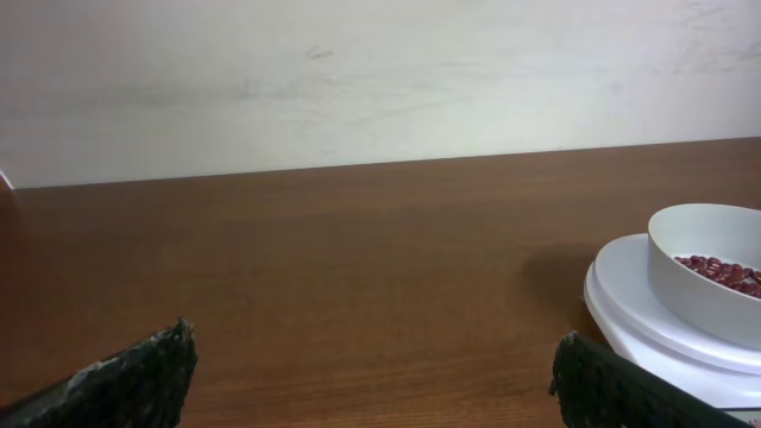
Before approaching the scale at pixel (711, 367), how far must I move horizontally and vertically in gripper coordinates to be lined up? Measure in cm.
right: 21.3 / down: 12.4

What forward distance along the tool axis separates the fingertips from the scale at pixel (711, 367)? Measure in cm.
10.7

